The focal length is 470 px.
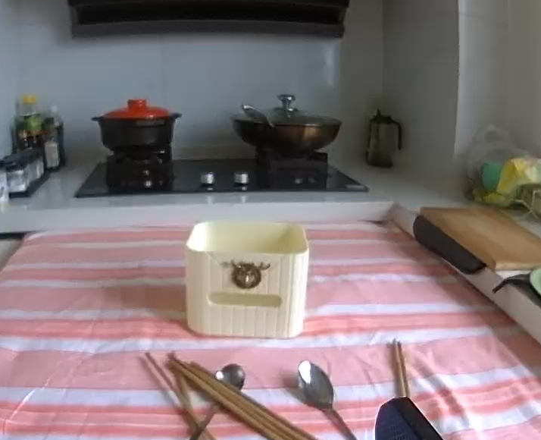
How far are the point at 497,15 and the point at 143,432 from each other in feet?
4.43

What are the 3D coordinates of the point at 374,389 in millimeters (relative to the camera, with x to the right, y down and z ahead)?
(132, 199, 534)

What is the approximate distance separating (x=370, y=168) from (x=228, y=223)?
95.2 cm

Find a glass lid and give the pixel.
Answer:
(289, 113)

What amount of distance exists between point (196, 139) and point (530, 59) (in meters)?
1.11

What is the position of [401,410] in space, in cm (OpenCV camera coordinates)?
(3.4, 4.5, 10.5)

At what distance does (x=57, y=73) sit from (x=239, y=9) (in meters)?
0.64

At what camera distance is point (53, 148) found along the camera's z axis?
1.36 meters

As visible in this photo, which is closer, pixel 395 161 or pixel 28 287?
pixel 28 287

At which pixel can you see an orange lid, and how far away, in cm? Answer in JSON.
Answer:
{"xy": [139, 110], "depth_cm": 122.6}

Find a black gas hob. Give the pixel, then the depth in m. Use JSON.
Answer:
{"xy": [220, 179], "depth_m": 1.263}

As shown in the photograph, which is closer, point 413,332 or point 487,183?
point 413,332

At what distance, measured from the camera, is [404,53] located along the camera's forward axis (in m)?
1.47

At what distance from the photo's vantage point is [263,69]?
1563 mm

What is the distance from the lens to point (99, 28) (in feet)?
4.35

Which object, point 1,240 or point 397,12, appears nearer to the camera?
point 1,240

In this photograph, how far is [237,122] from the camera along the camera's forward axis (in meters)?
1.29

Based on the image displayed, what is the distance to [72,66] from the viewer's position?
1.41 m

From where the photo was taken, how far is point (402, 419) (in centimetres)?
10.1

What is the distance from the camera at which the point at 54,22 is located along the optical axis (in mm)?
1357
